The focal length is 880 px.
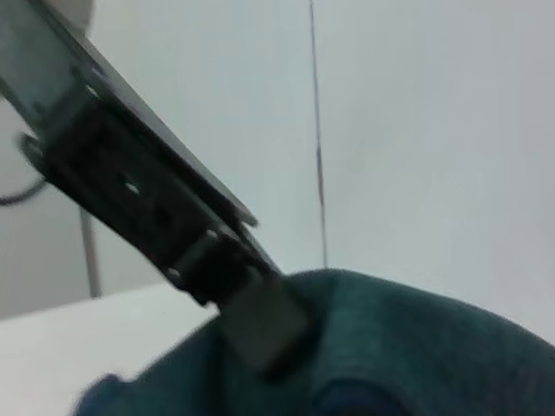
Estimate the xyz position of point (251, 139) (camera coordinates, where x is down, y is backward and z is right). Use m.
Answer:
(-0.061, -0.787, -0.023)

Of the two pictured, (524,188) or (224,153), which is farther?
(224,153)

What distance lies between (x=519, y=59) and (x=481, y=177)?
78 mm

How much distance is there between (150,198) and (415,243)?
1.050 ft

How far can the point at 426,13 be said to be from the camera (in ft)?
1.73

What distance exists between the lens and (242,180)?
32.44 inches

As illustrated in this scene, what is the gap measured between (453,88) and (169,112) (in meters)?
0.47

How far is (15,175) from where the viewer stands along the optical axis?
1301mm

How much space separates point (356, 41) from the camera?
0.60 m

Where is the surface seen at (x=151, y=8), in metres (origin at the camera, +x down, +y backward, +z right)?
(-0.209, -0.916, -0.131)

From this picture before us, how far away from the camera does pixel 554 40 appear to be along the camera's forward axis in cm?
44.5

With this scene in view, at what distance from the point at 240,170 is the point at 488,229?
0.34 metres

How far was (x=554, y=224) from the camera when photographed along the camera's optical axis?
478mm

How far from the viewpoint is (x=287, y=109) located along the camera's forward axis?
0.71 metres

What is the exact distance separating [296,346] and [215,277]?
4.5cm

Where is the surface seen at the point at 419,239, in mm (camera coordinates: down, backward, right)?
(21, -588, 93)

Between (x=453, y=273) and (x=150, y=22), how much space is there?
0.50 meters

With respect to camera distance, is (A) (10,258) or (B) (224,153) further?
(A) (10,258)

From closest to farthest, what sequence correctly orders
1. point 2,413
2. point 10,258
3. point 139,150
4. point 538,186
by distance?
1. point 139,150
2. point 538,186
3. point 2,413
4. point 10,258

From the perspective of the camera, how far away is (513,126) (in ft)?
1.59

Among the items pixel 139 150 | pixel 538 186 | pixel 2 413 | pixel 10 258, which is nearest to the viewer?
pixel 139 150

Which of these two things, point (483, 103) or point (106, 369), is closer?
point (483, 103)

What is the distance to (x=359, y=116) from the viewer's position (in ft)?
2.03
